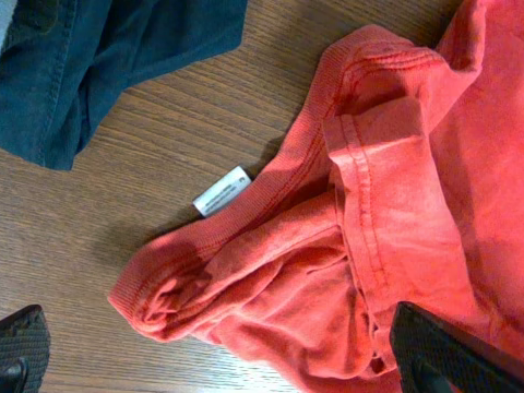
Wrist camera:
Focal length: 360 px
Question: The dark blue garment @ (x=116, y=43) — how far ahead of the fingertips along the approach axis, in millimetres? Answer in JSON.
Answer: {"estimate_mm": 87}

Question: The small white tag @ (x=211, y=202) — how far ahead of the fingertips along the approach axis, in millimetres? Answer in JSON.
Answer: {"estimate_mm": 107}

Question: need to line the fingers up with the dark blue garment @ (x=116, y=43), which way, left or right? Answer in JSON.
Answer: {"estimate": "left"}

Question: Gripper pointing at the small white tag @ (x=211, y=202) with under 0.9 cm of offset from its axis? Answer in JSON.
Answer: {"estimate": false}

